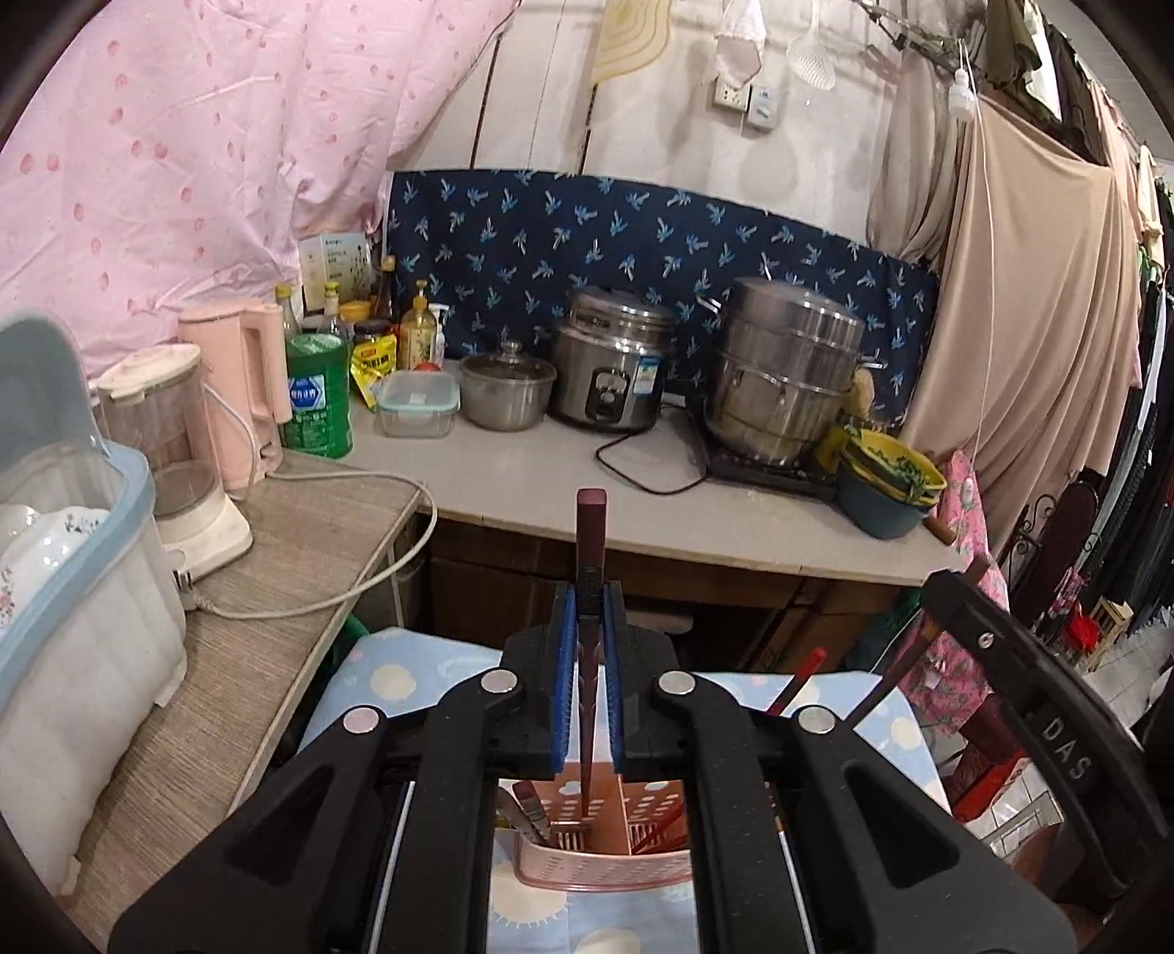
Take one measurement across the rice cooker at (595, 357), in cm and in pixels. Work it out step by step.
True size ≈ 22.1 cm
Opposite edges: (554, 350), (666, 371)
Size in the image = sqrt((666 - 554)^2 + (371 - 350)^2) = 114 px
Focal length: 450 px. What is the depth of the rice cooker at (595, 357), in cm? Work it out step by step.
Distance from the camera = focal length * true size / size in the image = 450 * 22.1 / 114 = 87.2 cm
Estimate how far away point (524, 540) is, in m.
0.767
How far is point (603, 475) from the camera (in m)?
0.754
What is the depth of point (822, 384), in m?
0.717
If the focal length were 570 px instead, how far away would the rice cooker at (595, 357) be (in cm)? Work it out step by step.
Distance from the camera = focal length * true size / size in the image = 570 * 22.1 / 114 = 110.5 cm
